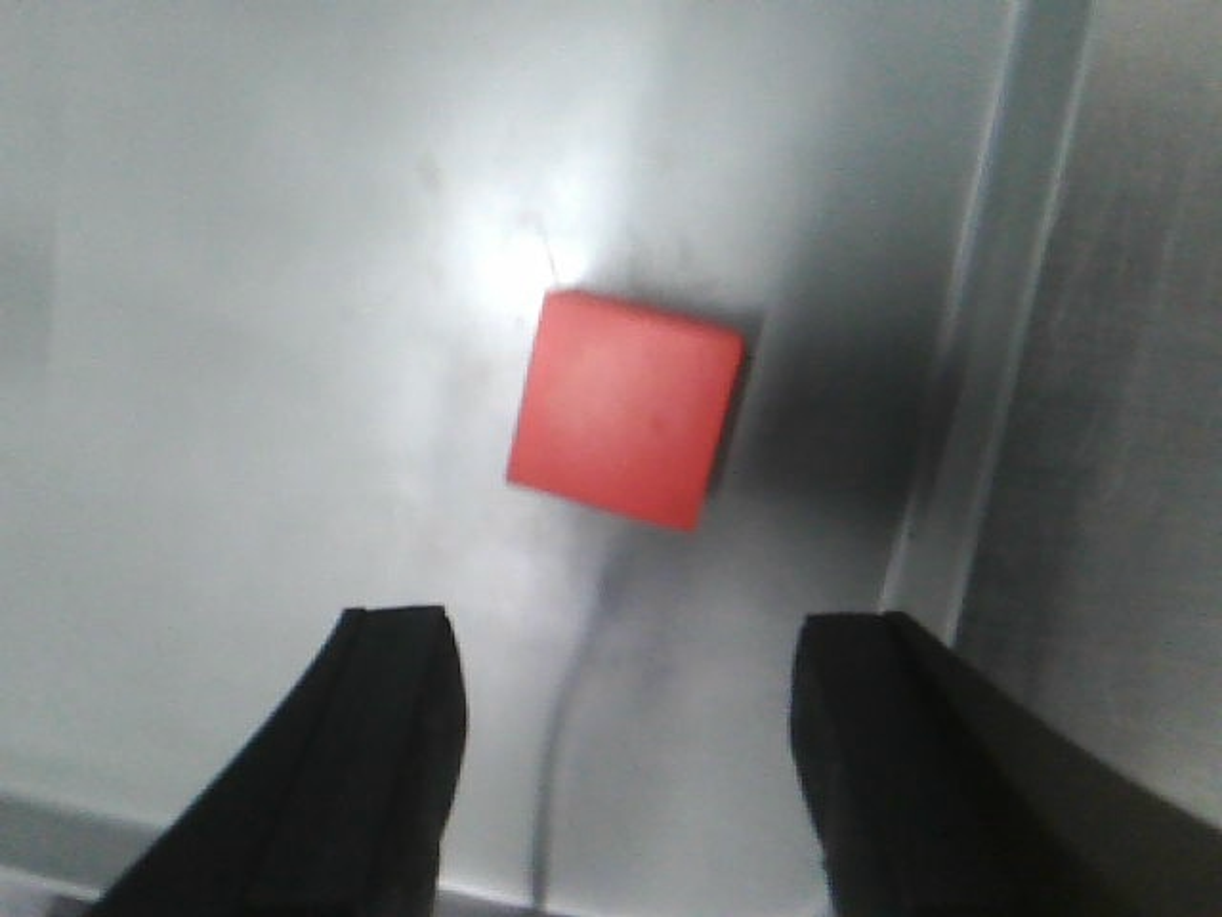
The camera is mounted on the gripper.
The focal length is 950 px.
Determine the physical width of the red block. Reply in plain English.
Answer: I'd estimate 0.03 meters.
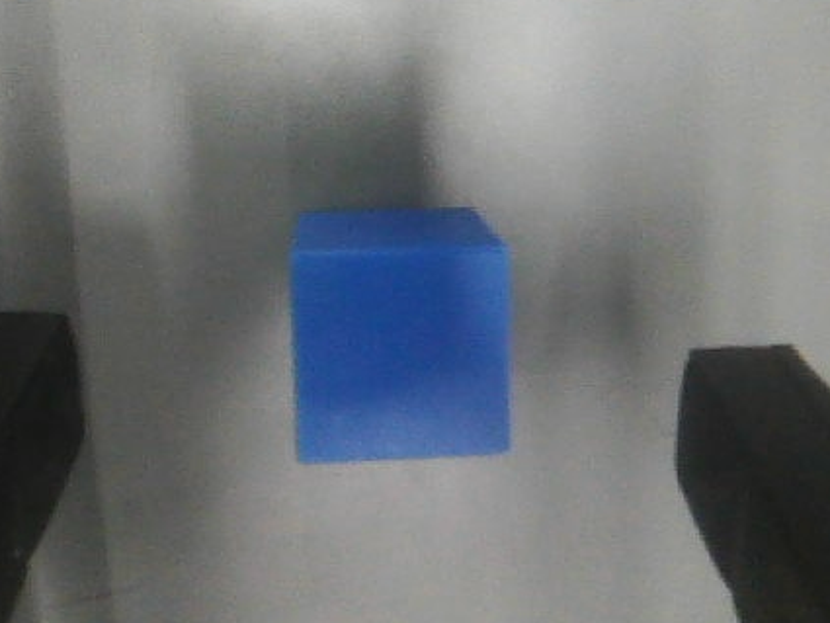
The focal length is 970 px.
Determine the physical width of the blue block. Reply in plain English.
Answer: I'd estimate 0.03 meters.
